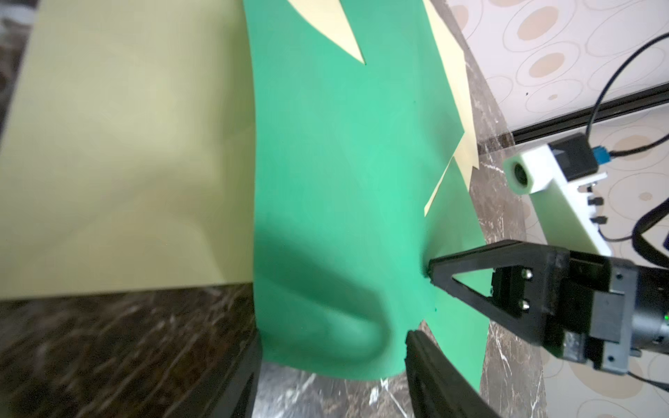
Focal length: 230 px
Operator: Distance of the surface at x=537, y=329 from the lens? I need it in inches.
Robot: 6.2 in.
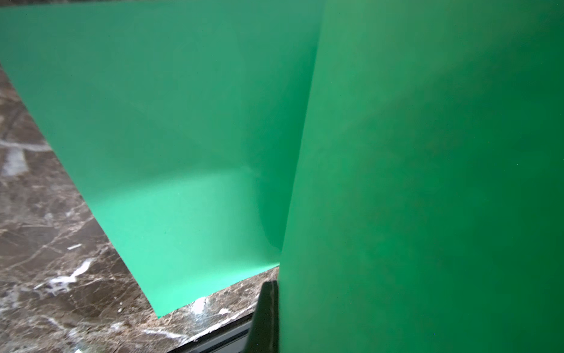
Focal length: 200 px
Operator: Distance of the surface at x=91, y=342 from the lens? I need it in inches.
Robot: 5.8 in.
